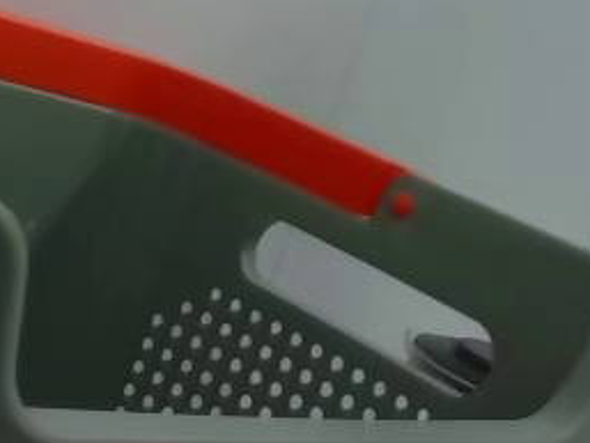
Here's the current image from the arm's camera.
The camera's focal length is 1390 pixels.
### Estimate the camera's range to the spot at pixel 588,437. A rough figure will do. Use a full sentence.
From the lens, the spot at pixel 588,437 is about 38 cm away.

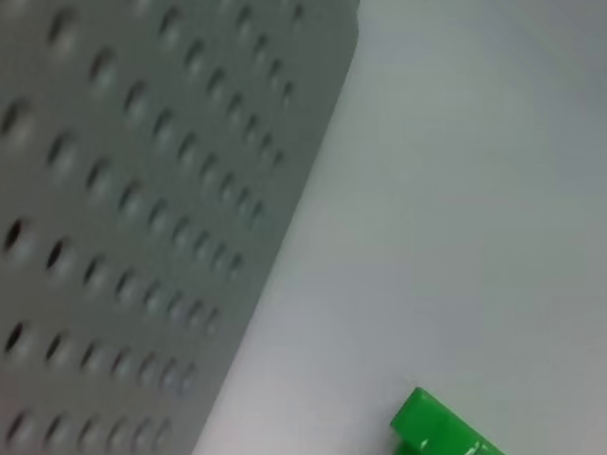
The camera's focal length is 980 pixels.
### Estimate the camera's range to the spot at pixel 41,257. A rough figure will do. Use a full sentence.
From the lens, the spot at pixel 41,257 is about 11 cm away.

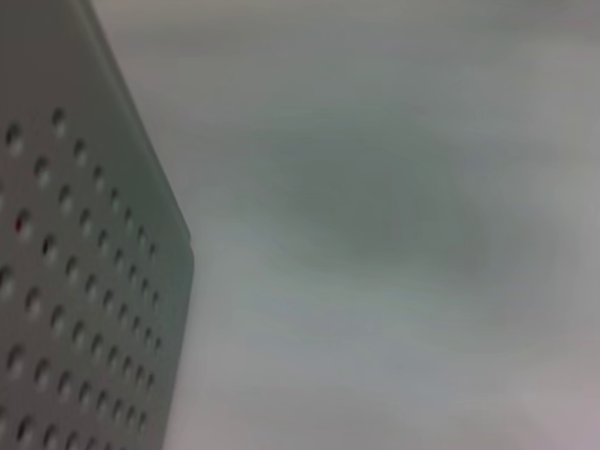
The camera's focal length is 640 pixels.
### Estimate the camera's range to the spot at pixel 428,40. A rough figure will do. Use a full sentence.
From the lens, the spot at pixel 428,40 is about 27 cm away.

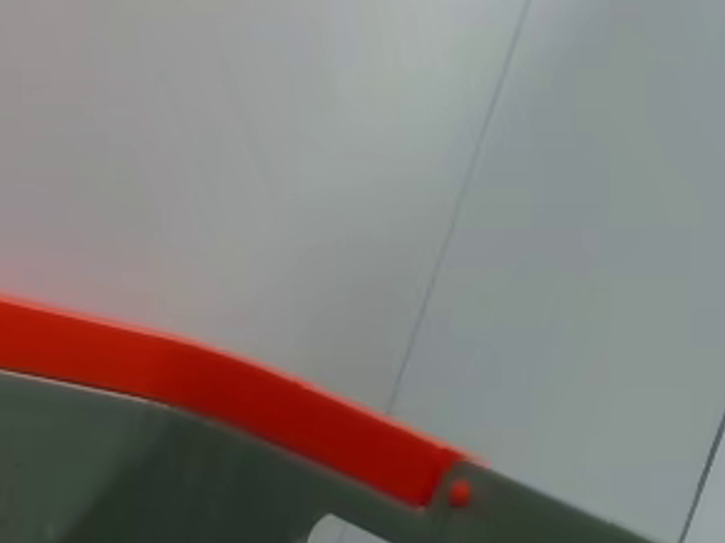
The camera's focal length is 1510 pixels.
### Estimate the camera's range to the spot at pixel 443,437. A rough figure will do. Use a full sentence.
From the lens, the spot at pixel 443,437 is about 72 cm away.

